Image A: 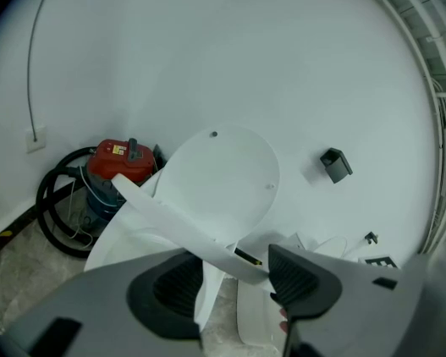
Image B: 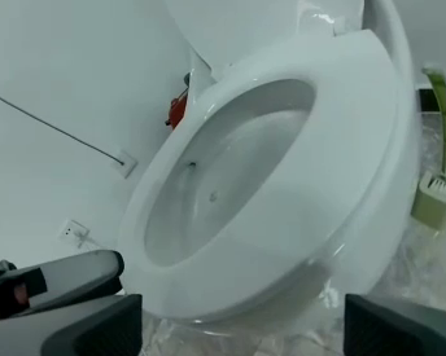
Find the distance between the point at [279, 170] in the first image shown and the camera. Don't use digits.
thirty-nine centimetres
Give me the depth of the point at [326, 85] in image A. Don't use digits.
forty-six centimetres
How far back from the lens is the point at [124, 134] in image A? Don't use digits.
seventy-four centimetres
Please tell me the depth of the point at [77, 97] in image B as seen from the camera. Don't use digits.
sixty-four centimetres
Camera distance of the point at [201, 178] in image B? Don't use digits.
forty centimetres
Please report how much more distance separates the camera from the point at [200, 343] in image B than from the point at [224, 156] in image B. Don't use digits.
seven centimetres
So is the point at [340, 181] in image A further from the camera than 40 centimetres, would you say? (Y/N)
Y
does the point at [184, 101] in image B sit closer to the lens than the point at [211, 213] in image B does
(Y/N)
N
